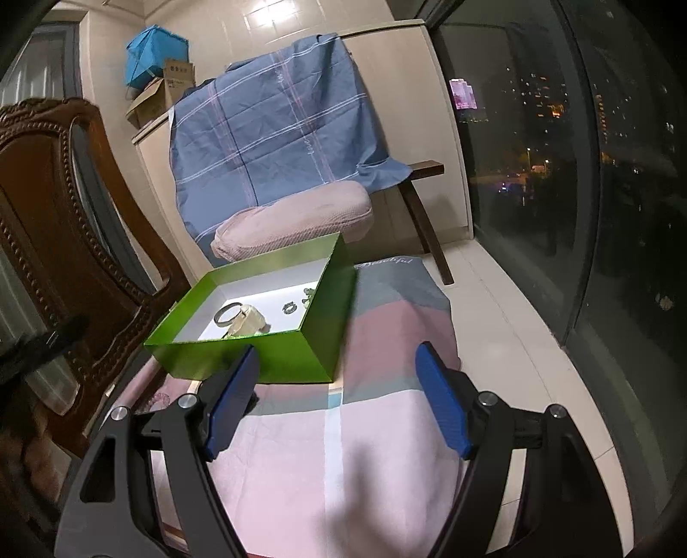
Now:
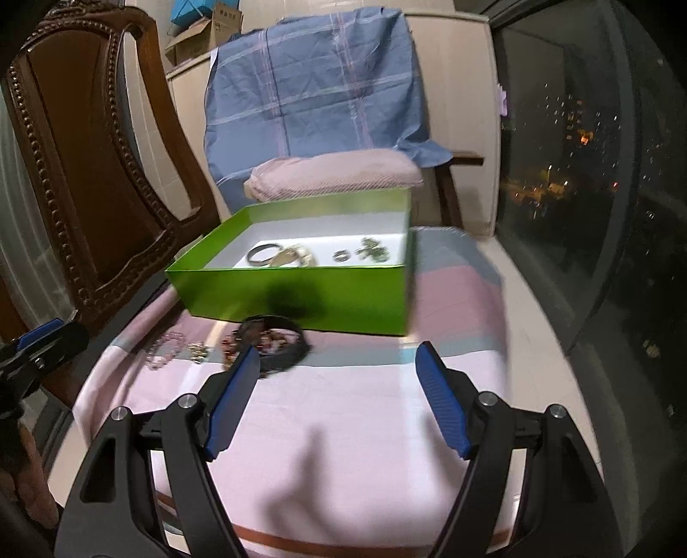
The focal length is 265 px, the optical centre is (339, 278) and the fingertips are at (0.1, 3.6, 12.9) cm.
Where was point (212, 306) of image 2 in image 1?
[187, 369]
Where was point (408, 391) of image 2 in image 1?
[332, 434]
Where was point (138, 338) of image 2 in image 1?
[133, 401]
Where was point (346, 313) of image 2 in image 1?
[283, 368]
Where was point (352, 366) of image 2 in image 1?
[289, 413]
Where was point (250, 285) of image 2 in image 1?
[212, 351]
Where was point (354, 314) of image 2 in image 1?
[284, 369]
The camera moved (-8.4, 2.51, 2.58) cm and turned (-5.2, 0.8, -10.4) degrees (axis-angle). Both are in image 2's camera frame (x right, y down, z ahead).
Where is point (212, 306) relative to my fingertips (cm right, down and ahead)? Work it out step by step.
Same point in image 1: (187, 369)
Lens distortion: too large to triangulate
Depth ≈ 27.8 cm
Right of the camera ≈ -14.6 cm
Down from the camera ≈ 3.1 cm
Offset = (right, down, depth) - fingertips = (-14.6, 3.1, 27.8) - (0.1, 3.6, 12.9) = (-14.7, -0.5, 14.9) cm
Is that point where the fingertips would close? no
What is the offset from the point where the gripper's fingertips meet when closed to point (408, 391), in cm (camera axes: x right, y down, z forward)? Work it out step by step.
Same point in image 1: (332, 434)
Lens distortion: too large to triangulate
Depth ≈ 18.2 cm
Right of the camera ≈ 5.2 cm
Down from the camera ≈ 8.5 cm
Offset = (right, down, depth) - fingertips = (5.2, 8.5, 18.2) - (0.1, 3.6, 12.9) = (5.1, 4.9, 5.3) cm
Is that point where the fingertips would close? no
